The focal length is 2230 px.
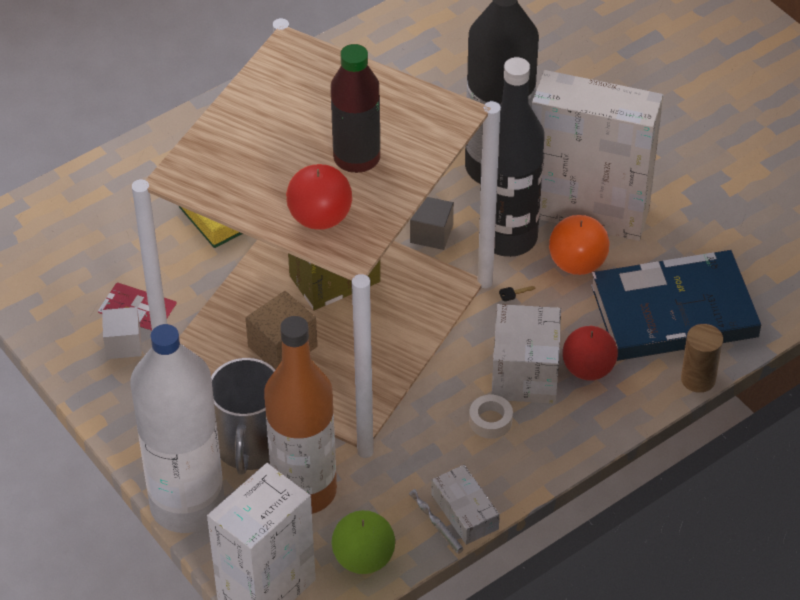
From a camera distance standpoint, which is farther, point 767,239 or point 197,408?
point 767,239

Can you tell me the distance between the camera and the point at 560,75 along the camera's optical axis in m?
2.766

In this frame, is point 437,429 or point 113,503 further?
point 113,503

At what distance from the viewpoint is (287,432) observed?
2481mm

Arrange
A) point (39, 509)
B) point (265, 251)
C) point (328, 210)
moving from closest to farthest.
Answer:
point (328, 210), point (265, 251), point (39, 509)

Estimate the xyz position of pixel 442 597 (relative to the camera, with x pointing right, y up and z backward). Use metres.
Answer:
(0.067, -0.470, -3.524)

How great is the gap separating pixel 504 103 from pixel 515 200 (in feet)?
0.474

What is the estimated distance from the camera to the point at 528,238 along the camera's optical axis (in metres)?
2.840

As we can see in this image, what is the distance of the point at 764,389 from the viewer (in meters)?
3.688

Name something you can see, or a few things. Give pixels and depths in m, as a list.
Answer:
- box [268,327]: 2.699 m

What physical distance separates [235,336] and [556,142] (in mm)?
466

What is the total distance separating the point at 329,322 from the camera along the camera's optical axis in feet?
9.118

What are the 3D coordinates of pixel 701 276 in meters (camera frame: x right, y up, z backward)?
(0.378, 0.029, -2.800)

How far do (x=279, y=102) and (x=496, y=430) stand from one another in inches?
18.36

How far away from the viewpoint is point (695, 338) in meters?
2.666

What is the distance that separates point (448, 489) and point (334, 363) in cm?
24.9

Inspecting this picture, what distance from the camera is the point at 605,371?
8.847 ft

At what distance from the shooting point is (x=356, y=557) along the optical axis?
8.217ft
